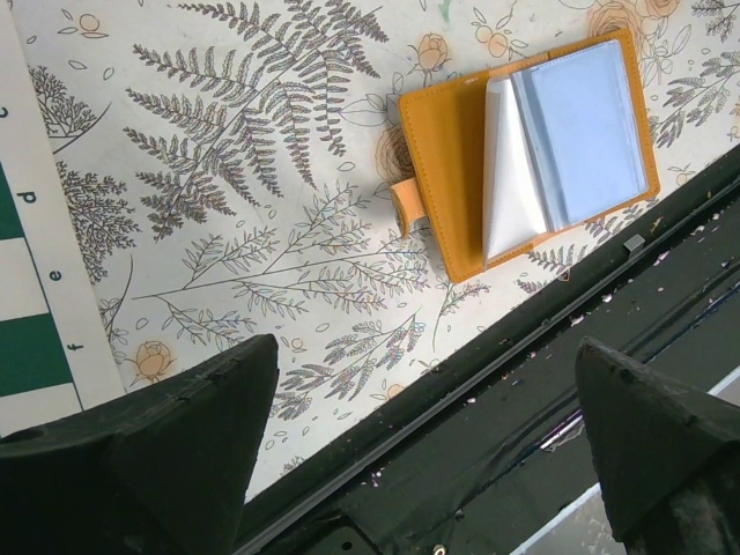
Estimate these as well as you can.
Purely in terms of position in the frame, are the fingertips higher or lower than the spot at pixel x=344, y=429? higher
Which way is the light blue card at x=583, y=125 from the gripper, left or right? right
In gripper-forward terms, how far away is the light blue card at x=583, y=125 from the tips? about 17.6 centimeters
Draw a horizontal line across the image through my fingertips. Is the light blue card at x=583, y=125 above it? yes
